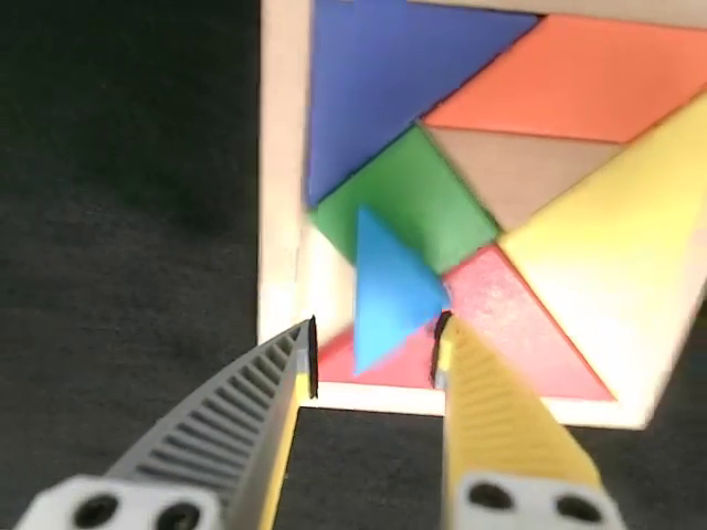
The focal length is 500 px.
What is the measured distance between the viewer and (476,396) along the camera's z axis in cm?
9.7

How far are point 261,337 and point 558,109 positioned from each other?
0.097 m

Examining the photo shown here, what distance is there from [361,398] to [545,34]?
10.7 centimetres

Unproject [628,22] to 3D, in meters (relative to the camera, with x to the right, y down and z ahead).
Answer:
(0.061, -0.050, 0.107)

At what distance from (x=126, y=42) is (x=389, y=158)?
0.216 ft

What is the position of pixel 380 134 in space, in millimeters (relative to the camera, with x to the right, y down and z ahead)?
(9, -29, 118)

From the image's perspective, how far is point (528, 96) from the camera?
114mm

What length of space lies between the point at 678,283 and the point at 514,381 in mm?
66

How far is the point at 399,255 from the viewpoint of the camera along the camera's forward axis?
0.411ft

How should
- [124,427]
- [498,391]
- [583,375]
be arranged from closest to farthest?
1. [498,391]
2. [583,375]
3. [124,427]

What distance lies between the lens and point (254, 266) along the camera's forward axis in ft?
0.461

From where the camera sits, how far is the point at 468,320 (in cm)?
14.0

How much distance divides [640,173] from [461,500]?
9.2 cm

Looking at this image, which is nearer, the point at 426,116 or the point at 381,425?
the point at 426,116

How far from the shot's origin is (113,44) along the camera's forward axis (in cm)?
11.6

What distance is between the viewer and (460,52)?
0.109 metres

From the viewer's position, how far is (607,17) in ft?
0.350

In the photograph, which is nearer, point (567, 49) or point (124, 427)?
point (567, 49)

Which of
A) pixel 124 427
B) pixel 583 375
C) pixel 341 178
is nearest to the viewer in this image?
pixel 341 178

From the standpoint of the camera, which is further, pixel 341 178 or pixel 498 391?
pixel 341 178

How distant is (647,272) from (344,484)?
0.389 ft

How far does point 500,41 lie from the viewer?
10.8cm

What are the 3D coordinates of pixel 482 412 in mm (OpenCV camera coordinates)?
(26, 28, 93)
